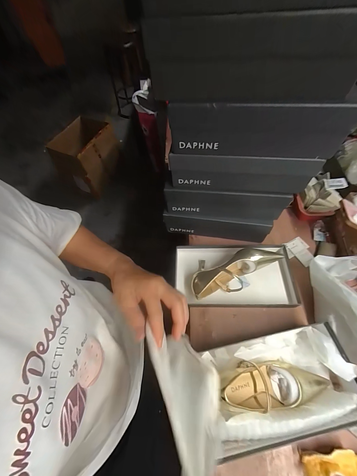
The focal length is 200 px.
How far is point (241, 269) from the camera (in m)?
0.488
